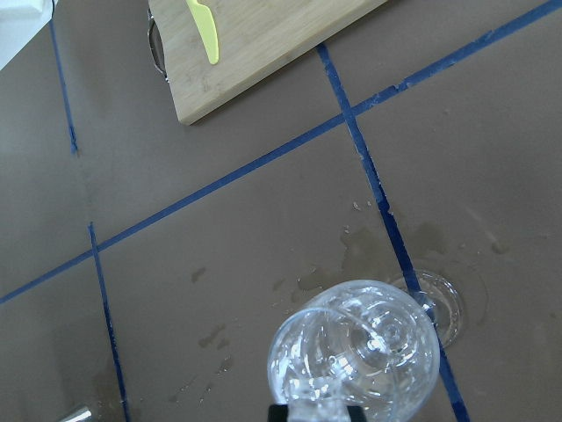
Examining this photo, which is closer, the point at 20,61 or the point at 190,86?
the point at 190,86

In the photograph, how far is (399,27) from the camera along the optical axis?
37.7cm

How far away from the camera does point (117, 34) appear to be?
0.579 meters

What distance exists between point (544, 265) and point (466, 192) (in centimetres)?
7.9

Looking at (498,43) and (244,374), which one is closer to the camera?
(498,43)

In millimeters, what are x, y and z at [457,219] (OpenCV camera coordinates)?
(148, 8, 341)

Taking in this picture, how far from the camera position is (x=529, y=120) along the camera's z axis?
319 mm

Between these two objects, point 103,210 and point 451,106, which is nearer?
point 451,106

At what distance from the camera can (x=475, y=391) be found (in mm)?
326

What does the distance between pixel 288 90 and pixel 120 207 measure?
0.284 meters

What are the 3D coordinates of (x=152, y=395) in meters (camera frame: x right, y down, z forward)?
(-0.160, 0.229, 0.500)

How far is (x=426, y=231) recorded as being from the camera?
353 millimetres

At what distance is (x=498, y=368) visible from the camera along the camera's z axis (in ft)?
1.046

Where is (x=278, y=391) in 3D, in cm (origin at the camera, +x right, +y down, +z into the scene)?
(-0.2, 8.6, 19.2)

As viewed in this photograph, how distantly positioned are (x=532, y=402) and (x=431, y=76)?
27.5 cm

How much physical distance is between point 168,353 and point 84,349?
0.161 m

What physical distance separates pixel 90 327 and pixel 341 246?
39.2 centimetres

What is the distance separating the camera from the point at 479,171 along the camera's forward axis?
0.335 metres

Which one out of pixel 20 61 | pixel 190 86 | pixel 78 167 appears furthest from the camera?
pixel 20 61

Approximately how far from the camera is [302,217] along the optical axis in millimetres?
413

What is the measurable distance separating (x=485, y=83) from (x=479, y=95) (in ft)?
0.036

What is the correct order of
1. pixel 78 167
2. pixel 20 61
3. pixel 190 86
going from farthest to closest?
pixel 20 61 > pixel 78 167 > pixel 190 86

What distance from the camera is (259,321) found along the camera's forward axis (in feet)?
1.414
